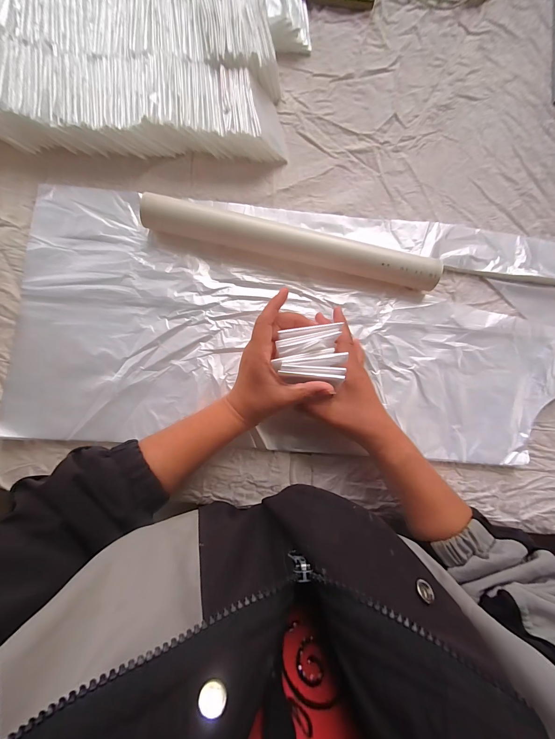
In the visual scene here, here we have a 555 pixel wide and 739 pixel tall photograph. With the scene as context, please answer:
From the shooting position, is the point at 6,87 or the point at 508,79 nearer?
the point at 6,87

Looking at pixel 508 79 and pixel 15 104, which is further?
pixel 508 79

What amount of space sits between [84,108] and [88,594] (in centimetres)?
47.9

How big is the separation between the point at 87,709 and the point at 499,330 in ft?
1.591

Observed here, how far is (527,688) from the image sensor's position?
0.545 ft

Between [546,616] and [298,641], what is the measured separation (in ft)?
0.650

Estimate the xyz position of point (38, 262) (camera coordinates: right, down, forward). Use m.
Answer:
(-0.285, -0.128, 0.366)

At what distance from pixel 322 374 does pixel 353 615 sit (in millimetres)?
188

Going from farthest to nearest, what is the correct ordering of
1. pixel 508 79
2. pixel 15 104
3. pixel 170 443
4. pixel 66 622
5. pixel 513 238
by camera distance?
1. pixel 508 79
2. pixel 513 238
3. pixel 15 104
4. pixel 170 443
5. pixel 66 622

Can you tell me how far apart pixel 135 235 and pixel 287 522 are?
367mm

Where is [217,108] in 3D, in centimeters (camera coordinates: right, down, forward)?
(-7.2, -31.3, 36.8)

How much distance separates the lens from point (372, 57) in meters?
0.447

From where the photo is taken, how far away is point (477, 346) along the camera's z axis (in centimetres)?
39.0

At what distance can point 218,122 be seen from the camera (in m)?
0.368

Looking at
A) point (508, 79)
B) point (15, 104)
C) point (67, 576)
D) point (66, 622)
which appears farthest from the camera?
point (508, 79)

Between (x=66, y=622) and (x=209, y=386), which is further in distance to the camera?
(x=209, y=386)

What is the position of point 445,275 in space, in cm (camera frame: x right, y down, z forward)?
(22.8, -12.7, 41.6)

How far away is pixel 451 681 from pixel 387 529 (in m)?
0.066

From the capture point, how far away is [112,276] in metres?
0.370

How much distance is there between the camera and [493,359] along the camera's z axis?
391 millimetres

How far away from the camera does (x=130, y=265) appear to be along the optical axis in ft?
1.221

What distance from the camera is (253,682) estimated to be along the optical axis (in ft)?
0.420

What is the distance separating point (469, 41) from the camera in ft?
1.513
